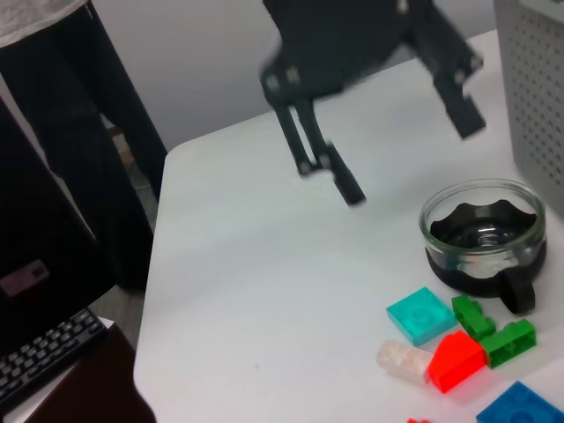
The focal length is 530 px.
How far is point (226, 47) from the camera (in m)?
0.739
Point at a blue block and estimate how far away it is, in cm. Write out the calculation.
Position in the image: (421, 316)
Edge pixels: (399, 329), (443, 304)
Span in pixels = √((443 - 399)² + (329 - 304)²) = 51 px
True span ≈ 3.3 cm
Depth = focal length · true span / span in pixels = 530 · 3.3 / 51 = 34.3 cm
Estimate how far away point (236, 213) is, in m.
0.527
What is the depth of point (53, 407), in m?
0.705
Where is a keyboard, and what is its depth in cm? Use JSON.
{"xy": [32, 366], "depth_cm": 72.2}
